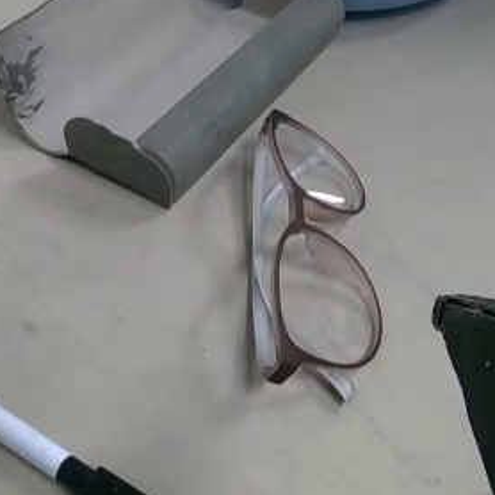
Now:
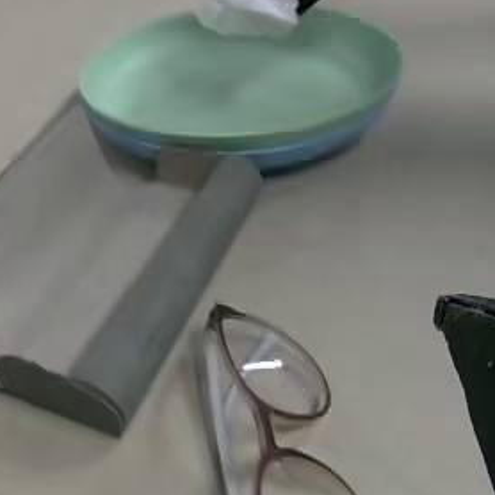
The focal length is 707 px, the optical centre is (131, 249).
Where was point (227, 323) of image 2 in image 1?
[281, 130]
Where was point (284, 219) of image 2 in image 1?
[355, 59]
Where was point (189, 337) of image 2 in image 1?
[244, 141]
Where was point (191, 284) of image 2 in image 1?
[255, 95]
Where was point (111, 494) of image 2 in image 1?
[150, 247]
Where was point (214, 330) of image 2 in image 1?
[267, 135]
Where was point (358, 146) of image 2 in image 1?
[445, 7]
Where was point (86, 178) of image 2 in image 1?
out of view
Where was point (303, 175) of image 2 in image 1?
[384, 24]
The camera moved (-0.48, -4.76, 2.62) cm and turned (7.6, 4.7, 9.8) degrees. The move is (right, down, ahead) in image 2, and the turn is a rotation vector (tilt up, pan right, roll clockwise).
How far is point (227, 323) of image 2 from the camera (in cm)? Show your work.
In image 1: (281, 130)
Lens distortion: small
Corrected for the turn = (281, 130) rotated by (-7.6, -4.7, -9.8) degrees = (206, 207)
Disparity in y = 207 - 323 = -116 px
Pixels from centre = 207 - 249 = -42 px
Depth = (focal length * move down - pixels from centre * move ahead) / disparity = (707 * (-4.76) - (-42) * 2.62) / (-116) = (-3365.32 - (-110.04)) / (-116) = -3255.28 / (-116) = 28.1 cm
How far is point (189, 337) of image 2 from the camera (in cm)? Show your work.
In image 1: (244, 141)
Lens distortion: small
Corrected for the turn = (244, 141) rotated by (-7.6, -4.7, -9.8) degrees = (173, 223)
Disparity in y = 223 - 337 = -114 px
Pixels from centre = 223 - 249 = -26 px
Depth = (focal length * move down - pixels from centre * move ahead) / disparity = (707 * (-4.76) - (-26) * 2.62) / (-114) = (-3365.32 - (-68.12)) / (-114) = -3297.2 / (-114) = 28.9 cm
